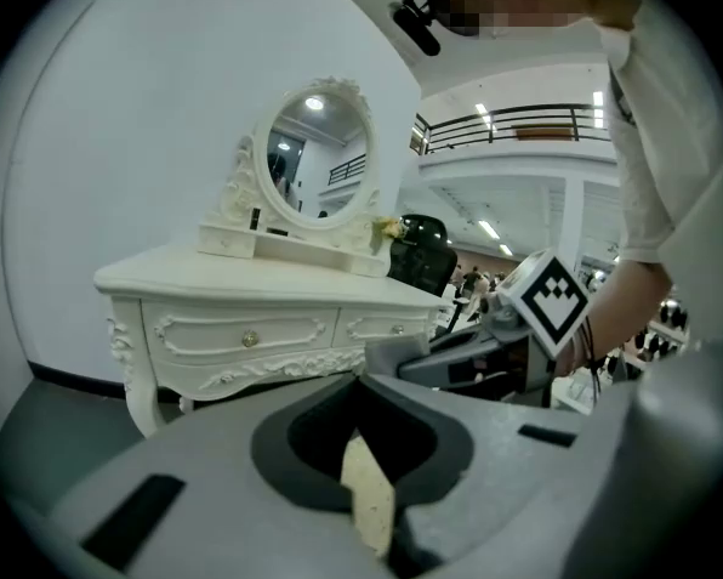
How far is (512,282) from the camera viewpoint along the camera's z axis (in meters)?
0.14

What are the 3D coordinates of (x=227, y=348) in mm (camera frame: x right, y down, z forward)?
(-245, 111, 285)

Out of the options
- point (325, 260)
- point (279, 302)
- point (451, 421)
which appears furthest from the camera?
point (325, 260)

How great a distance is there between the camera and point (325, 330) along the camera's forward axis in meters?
0.43

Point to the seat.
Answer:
(369, 498)

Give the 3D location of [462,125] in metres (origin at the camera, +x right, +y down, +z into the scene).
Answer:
(1.865, -2.975, 2.393)

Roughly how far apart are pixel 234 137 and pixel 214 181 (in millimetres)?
171

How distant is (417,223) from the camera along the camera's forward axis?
96.7cm

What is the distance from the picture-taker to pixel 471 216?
403.5 cm

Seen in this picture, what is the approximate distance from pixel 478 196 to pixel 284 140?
12.865 feet

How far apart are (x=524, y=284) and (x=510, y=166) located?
2952mm

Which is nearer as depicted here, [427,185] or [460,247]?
[427,185]

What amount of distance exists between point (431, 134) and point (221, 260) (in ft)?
14.12

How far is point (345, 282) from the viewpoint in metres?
0.56

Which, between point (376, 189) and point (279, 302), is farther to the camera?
point (376, 189)

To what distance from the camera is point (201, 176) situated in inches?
16.70

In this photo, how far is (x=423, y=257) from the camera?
0.96m

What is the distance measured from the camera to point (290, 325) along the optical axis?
367 millimetres
